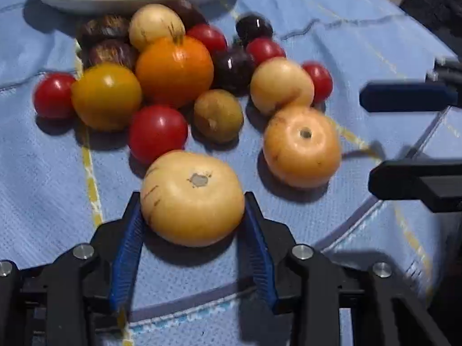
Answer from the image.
**If the true camera distance of the pale yellow round fruit at 191,196 were mistakenly recorded as the distance of the dark fruit at 252,26, would the recorded value for the dark fruit at 252,26 be too low or too high?**
too low

**Measuring in pixels up from the bottom edge of the photo, is the pale yellow round fruit at 191,196 at a lesser height than the dark fruit at 252,26?**
yes

